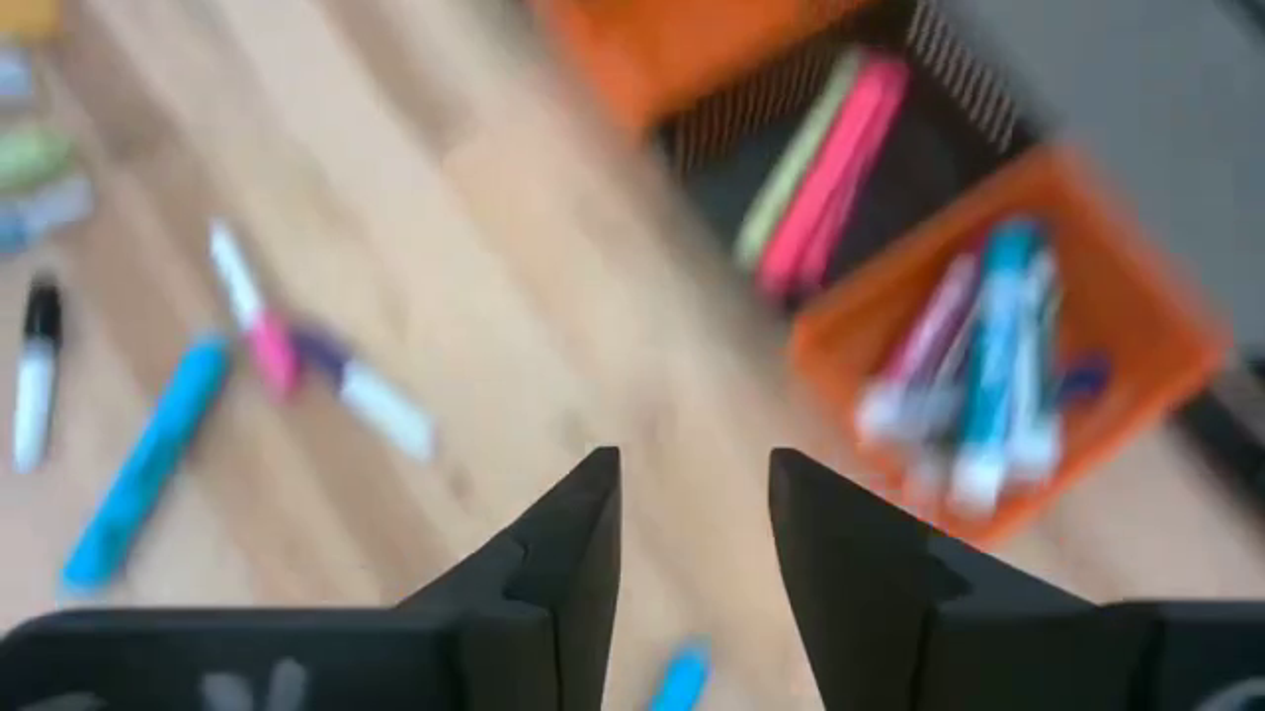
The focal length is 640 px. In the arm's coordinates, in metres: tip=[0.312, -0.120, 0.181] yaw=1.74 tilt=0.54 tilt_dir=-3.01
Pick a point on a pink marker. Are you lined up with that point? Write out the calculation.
Pink marker: at (261, 324)
Where the gripper would land: (647, 473)
Error right in the image: about -0.181 m
Error up in the image: about 0.067 m
Image right, in the arm's axes = (cos(yaw), sin(yaw)) = (cos(1.74), sin(1.74)) = (-0.168, 0.986)
Image up, in the arm's axes = (-sin(yaw), cos(yaw)) = (-0.986, -0.168)
Move = error right * image right + error up * image up = -0.181 * (-0.168, 0.986) + 0.067 * (-0.986, -0.168) = (-0.036, -0.190) m
Target = tip + move = (0.312, -0.120) + (-0.036, -0.190) = (0.276, -0.310) m
Length of the move = sqrt((-0.036)^2 + (-0.190)^2) = 0.193 m
Lined up (within 0.02 m)? 0.193 >= 0.02, so no
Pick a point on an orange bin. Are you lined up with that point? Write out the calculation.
Orange bin: at (1131, 316)
Where the gripper would land: (647, 473)
Error right in the image: about 0.217 m
Error up in the image: about 0.069 m
Image right, in the arm's axes = (cos(yaw), sin(yaw)) = (cos(1.74), sin(1.74)) = (-0.168, 0.986)
Image up, in the arm's axes = (-sin(yaw), cos(yaw)) = (-0.986, -0.168)
Move = error right * image right + error up * image up = 0.217 * (-0.168, 0.986) + 0.069 * (-0.986, -0.168) = (-0.104, 0.202) m
Target = tip + move = (0.312, -0.120) + (-0.104, 0.202) = (0.208, 0.082) m
Length of the move = sqrt((-0.104)^2 + 0.202^2) = 0.227 m
Lined up (within 0.02 m)? 0.227 >= 0.02, so no
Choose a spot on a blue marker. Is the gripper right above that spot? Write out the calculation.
Blue marker: at (99, 555)
Where the gripper would land: (647, 473)
Error right in the image: about -0.239 m
Error up in the image: about -0.037 m
Image right, in the arm's axes = (cos(yaw), sin(yaw)) = (cos(1.74), sin(1.74)) = (-0.168, 0.986)
Image up, in the arm's axes = (-sin(yaw), cos(yaw)) = (-0.986, -0.168)
Move = error right * image right + error up * image up = -0.239 * (-0.168, 0.986) + (-0.037) * (-0.986, -0.168) = (0.077, -0.229) m
Target = tip + move = (0.312, -0.120) + (0.077, -0.229) = (0.389, -0.349) m
Length of the move = sqrt(0.077^2 + (-0.229)^2) = 0.242 m
Lined up (within 0.02 m)? 0.242 >= 0.02, so no
